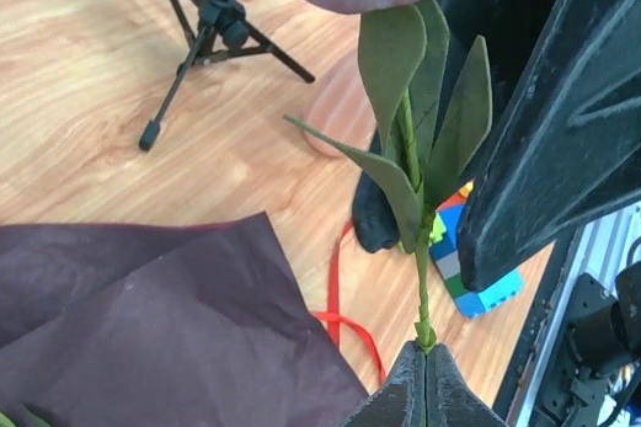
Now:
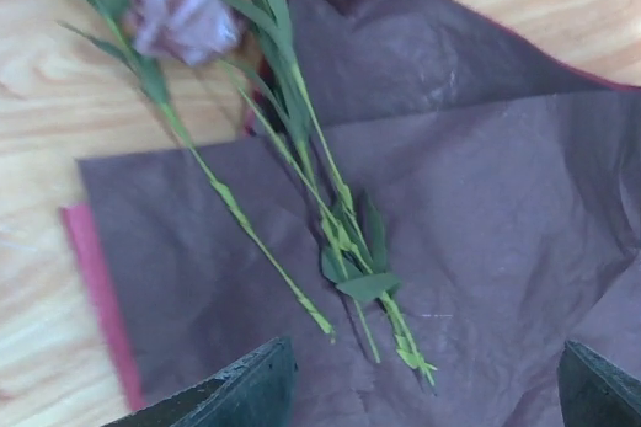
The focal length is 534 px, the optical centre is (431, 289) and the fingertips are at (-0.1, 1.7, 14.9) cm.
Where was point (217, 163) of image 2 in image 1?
out of view
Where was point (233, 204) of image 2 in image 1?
out of view
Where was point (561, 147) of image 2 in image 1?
[189, 289]
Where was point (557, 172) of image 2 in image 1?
[196, 309]
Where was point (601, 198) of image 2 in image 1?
[249, 310]
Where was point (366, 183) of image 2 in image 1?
[22, 400]
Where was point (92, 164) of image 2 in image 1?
out of view
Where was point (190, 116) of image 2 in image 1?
out of view
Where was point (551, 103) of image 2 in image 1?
[164, 263]
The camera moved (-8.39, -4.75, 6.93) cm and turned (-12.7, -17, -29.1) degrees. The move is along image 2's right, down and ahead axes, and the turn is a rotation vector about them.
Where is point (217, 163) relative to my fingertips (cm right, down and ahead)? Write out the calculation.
Match in image 1: out of view, so can't triangulate
Depth by eye ≈ 23.8 cm
Right of the camera = (x - centre x) × depth / focal length = (217 - 431) × 23.8 / 534 = -9.5 cm
Down from the camera = (y - centre y) × depth / focal length = (163 - 289) × 23.8 / 534 = -5.6 cm
Offset = (right, down, depth) - fingertips = (-9.5, -5.6, 23.8) - (-0.1, 1.7, 14.9) = (-9.4, -7.3, 8.9) cm
Is that point where the fingertips would close? no
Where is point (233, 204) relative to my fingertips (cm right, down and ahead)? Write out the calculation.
Match in image 1: out of view, so can't triangulate
Depth by eye ≈ 24.2 cm
Right of the camera = (x - centre x) × depth / focal length = (233 - 431) × 24.2 / 534 = -9.0 cm
Down from the camera = (y - centre y) × depth / focal length = (204 - 289) × 24.2 / 534 = -3.9 cm
Offset = (right, down, depth) - fingertips = (-9.0, -3.9, 24.2) - (-0.1, 1.7, 14.9) = (-8.9, -5.6, 9.3) cm
Is that point where the fingertips would close? no
